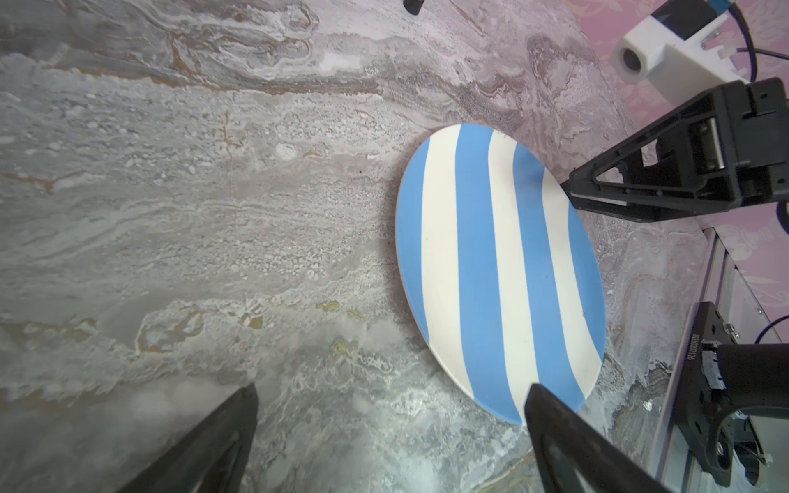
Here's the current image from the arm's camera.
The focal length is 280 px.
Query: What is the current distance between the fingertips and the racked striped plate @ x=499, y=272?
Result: I estimate 12.9 centimetres.
